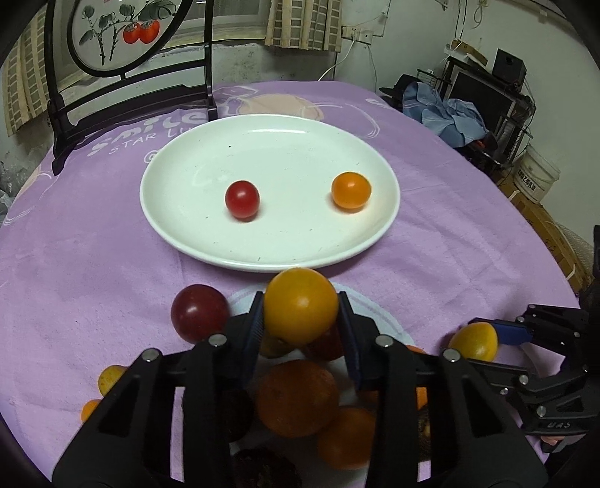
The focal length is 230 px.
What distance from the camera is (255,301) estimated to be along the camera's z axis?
10.6 cm

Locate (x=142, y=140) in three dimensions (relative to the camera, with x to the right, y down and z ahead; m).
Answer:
(-0.245, -0.151, 0.274)

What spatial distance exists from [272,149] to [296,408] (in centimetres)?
27.3

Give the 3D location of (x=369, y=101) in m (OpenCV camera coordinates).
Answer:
(0.166, -0.328, 0.466)

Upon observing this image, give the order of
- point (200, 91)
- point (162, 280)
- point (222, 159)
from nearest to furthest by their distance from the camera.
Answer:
point (162, 280) < point (222, 159) < point (200, 91)

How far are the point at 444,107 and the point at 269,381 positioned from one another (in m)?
1.327

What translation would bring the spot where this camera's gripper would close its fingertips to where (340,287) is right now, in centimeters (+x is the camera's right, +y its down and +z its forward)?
(3.1, 0.2, 3.7)

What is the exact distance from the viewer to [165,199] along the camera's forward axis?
7.36 inches

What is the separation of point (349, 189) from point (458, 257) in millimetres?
136

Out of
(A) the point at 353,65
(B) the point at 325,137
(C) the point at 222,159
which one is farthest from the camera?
(A) the point at 353,65

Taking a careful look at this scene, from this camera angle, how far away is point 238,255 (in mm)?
167

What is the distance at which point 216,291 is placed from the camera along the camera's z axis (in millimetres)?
129

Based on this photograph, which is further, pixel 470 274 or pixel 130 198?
pixel 130 198

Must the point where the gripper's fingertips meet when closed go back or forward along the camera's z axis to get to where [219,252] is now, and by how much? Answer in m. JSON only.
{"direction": "forward", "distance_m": 0.029}

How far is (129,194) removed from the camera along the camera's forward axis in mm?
208

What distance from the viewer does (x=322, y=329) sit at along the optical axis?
0.331 ft

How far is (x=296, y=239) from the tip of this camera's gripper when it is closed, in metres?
0.066

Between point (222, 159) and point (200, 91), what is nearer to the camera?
point (222, 159)

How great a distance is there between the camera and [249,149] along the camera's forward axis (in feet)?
0.897

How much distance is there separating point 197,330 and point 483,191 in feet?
1.412

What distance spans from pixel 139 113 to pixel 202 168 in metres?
0.272

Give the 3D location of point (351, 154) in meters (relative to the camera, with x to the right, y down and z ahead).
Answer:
(0.065, -0.105, 0.273)

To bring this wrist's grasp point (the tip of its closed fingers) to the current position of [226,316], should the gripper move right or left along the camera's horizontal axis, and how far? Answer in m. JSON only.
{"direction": "left", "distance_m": 0.042}

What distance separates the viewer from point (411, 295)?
0.550 feet

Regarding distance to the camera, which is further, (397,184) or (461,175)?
(461,175)

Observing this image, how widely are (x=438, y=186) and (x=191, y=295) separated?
31.7cm

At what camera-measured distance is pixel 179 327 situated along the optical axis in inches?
4.35
